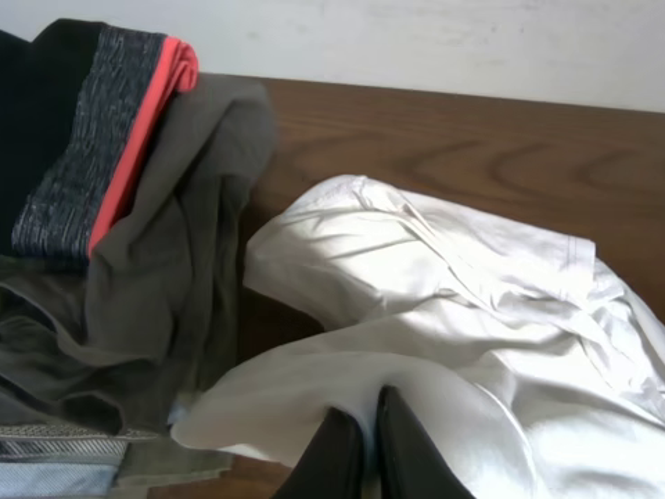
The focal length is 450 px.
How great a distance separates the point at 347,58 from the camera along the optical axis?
1.410 feet

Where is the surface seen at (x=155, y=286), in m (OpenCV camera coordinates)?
(-0.090, 0.019, 0.239)

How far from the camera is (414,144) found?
435mm

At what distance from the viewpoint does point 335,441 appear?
0.068m

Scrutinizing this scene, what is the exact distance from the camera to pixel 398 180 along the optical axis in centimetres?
41.0

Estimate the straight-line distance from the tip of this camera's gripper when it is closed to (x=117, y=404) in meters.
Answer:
0.155

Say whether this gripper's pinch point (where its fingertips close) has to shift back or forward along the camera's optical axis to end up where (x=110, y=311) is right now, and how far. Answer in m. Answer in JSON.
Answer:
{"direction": "forward", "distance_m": 0.124}

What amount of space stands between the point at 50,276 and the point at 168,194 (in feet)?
0.231

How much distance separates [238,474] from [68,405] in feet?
0.361

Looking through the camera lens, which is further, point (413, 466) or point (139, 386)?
point (139, 386)

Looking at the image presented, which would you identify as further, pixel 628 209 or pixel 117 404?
pixel 628 209

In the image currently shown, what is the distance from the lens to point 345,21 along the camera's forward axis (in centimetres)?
39.5

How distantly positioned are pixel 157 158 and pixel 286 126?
0.165m

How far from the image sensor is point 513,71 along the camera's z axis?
460mm

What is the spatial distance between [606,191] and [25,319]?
503 millimetres

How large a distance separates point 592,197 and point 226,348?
1.271ft

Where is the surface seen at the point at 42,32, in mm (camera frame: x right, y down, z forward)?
(-191, -143, 313)

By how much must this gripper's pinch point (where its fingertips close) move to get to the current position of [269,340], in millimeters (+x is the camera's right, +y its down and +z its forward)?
(-51, 30, 225)

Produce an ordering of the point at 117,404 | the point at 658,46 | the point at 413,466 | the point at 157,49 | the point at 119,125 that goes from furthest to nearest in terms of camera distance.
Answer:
the point at 658,46
the point at 157,49
the point at 119,125
the point at 117,404
the point at 413,466

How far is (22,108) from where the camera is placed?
0.280 m

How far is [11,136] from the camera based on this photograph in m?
0.269

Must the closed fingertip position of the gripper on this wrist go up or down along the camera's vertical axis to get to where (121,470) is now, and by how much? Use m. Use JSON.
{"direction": "down", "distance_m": 0.085}

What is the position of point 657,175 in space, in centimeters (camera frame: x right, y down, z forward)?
(37.1, -8.5, 48.1)

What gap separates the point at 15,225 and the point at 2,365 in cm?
7.0

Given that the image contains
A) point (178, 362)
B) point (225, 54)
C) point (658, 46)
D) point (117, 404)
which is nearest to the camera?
point (117, 404)

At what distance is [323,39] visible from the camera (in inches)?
16.12
